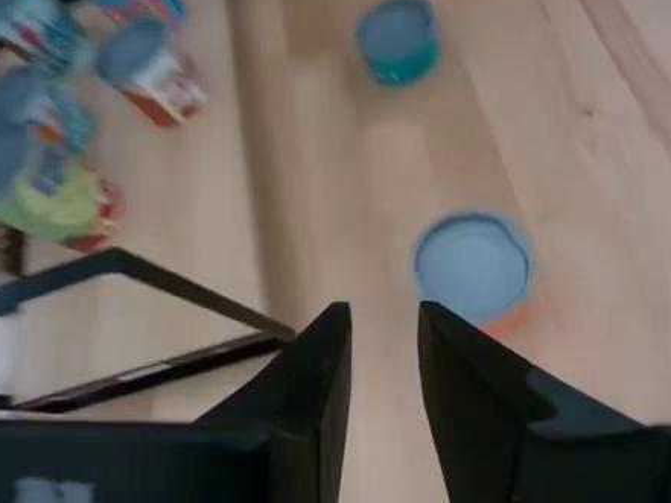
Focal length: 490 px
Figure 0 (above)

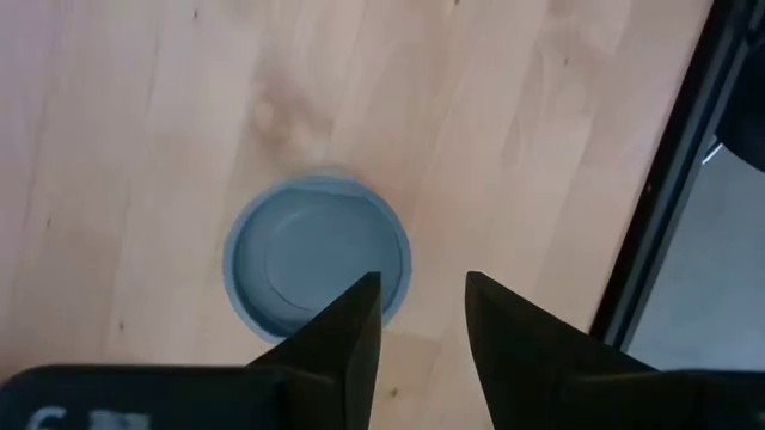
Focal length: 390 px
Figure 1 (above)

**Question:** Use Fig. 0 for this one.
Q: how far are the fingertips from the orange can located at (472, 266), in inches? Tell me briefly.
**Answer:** The gap is 7.2 inches.

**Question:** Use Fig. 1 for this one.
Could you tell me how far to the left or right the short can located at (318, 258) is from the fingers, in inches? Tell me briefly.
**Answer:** 2.0 inches left, more or less.

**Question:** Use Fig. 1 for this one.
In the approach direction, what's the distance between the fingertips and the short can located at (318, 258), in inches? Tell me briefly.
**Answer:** Something like 4.2 inches.

